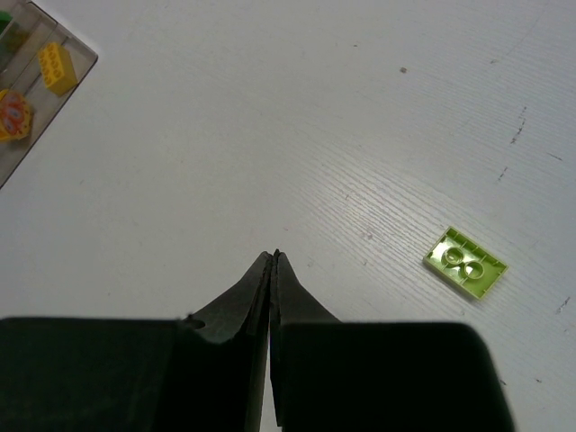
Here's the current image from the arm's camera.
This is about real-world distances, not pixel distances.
The direct distance between the spot at pixel column 341, row 30 and the spot at pixel column 467, row 99 works out to 14 cm.
The depth of the spot at pixel column 498, row 221 is 27 cm.
For the spot at pixel column 129, row 139 versus the spot at pixel column 543, row 270, closer to the camera is the spot at pixel column 543, row 270.
Looking through the camera, the spot at pixel column 467, row 99 is about 30 cm away.
